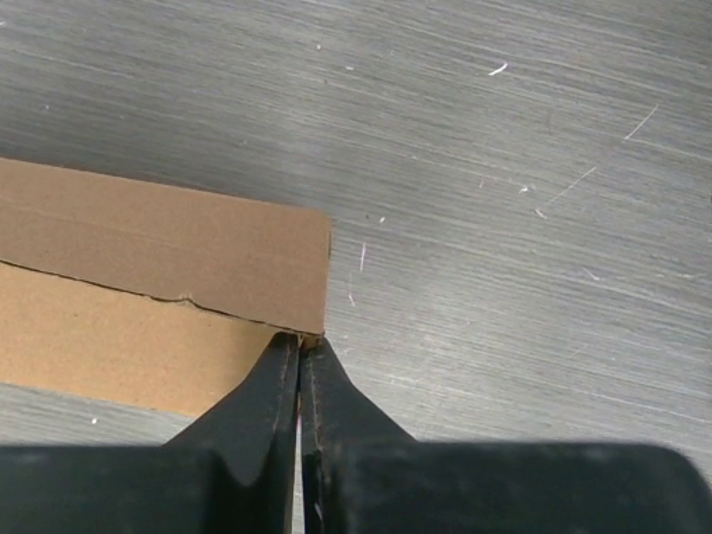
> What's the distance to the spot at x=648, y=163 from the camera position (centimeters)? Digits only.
37.7
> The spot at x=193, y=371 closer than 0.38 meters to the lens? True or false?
true
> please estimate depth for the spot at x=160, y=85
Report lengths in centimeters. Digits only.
34.5
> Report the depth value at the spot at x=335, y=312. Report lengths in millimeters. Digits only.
363
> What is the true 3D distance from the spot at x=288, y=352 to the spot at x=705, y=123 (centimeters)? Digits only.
35.4
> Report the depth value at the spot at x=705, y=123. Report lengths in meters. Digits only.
0.379
